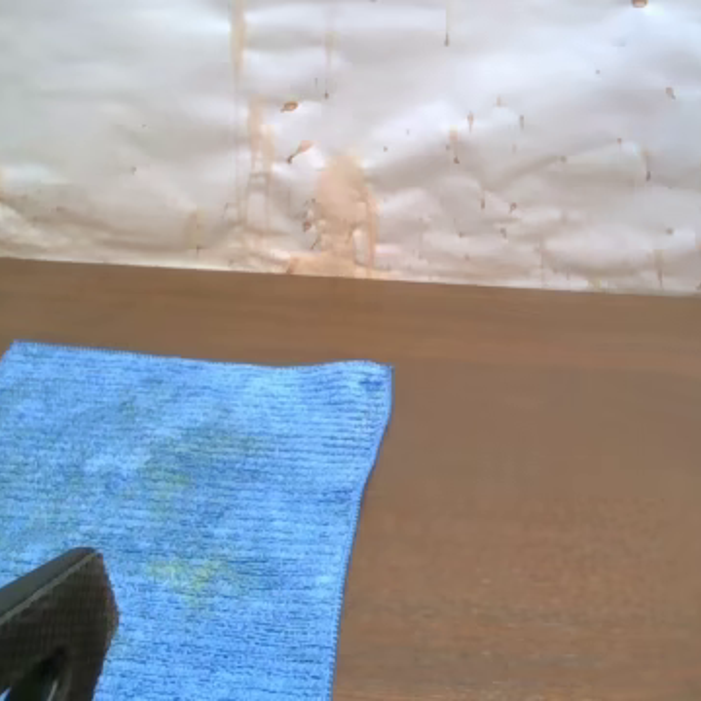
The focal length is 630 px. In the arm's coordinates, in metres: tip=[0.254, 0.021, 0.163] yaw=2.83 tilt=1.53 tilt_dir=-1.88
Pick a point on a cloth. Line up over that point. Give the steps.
Cloth: pixel (178, 464)
Spot straight below the gripper: below the picture
Gap right in the picture ≈ -0.142 m
Gap up in the picture ≈ 0.218 m
Picture right, in the arm's axes = (cos(yaw), sin(yaw)) = (cos(2.83), sin(2.83)) = (-0.952, 0.307)
Picture up, in the arm's axes = (-sin(yaw), cos(yaw)) = (-0.307, -0.952)
Move = gap right × picture right + gap up × picture up = -0.142 × (-0.952, 0.307) + 0.218 × (-0.307, -0.952) = (0.068, -0.251) m
Target = tip + move = (0.254, 0.021) + (0.068, -0.251) = (0.322, -0.230) m
Distance to move = √(0.068² + (-0.251)²) = 0.260 m
Lined up before moving (within 0.02 m)? 0.260 ≥ 0.02, so no
